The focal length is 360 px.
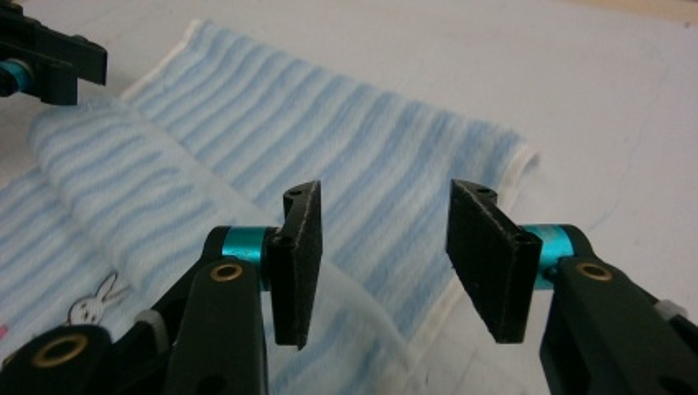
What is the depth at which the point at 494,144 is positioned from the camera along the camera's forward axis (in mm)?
191

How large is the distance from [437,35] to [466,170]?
5.12 inches

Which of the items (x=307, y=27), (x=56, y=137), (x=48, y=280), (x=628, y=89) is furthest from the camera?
(x=307, y=27)

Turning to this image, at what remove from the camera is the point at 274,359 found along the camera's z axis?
141 millimetres

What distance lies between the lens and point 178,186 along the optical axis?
0.672ft

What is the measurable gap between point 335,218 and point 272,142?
0.070 m

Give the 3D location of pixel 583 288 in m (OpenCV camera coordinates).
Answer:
(0.041, 0.016, 0.062)

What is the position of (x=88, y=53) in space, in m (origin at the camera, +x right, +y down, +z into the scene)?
(-0.160, -0.088, 0.217)

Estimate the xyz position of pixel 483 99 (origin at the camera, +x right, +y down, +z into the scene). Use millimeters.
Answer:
(82, -59, 217)

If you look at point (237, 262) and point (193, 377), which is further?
point (237, 262)

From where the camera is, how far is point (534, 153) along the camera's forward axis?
185 mm

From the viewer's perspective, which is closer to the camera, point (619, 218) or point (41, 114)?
point (619, 218)

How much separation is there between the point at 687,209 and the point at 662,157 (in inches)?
1.24

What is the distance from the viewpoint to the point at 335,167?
200mm

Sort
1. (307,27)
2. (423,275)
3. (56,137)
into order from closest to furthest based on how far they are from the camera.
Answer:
(423,275), (56,137), (307,27)

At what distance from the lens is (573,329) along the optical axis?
0.199 feet

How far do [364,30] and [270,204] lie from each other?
170 mm

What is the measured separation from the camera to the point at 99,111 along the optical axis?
10.10 inches

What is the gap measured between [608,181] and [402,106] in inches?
4.57

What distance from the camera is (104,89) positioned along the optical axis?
0.916ft

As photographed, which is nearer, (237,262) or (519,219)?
(237,262)

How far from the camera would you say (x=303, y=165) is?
204 mm

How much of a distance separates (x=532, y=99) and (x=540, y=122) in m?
0.020
